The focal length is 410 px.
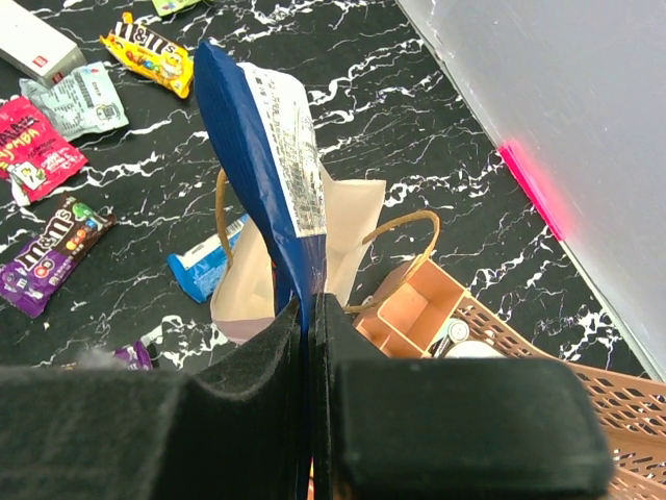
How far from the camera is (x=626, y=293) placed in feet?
1.797

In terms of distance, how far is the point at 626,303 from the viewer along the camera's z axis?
0.552 metres

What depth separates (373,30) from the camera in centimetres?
59.8

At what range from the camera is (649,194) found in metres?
0.467

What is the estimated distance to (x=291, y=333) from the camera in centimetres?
10.0

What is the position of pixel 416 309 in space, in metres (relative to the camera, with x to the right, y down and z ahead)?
(0.102, 0.069, 0.503)

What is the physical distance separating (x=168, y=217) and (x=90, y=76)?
18.7 cm

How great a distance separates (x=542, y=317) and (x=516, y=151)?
0.236 metres

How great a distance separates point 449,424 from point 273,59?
0.595 metres

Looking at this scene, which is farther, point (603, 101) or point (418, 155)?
point (418, 155)

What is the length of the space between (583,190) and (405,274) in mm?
298

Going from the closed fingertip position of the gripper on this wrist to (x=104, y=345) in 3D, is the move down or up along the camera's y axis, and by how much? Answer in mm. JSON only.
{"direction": "down", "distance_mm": 79}

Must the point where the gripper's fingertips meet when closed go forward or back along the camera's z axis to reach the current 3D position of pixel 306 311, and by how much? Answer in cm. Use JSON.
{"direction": "back", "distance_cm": 3.0}

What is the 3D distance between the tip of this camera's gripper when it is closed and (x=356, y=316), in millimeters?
346

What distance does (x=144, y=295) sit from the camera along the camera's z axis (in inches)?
17.53

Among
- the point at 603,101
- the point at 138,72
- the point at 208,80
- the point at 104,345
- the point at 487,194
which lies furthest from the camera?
the point at 487,194

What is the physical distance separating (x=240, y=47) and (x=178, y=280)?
0.325 m

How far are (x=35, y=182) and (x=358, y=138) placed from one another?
1.254 feet

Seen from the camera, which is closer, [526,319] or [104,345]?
[104,345]

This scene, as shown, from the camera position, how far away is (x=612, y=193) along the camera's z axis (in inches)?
19.83

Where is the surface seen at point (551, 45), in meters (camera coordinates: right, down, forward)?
(0.259, -0.248, 0.482)

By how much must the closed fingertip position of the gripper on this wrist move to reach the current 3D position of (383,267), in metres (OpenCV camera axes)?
(0.070, 0.000, 0.362)

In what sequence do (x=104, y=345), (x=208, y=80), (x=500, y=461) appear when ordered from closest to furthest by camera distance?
(x=500, y=461) → (x=208, y=80) → (x=104, y=345)

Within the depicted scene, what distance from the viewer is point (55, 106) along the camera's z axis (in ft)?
1.472

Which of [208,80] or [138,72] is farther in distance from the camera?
[138,72]

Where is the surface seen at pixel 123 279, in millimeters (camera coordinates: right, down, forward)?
(-230, 28, 445)

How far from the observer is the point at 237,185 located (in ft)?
0.378
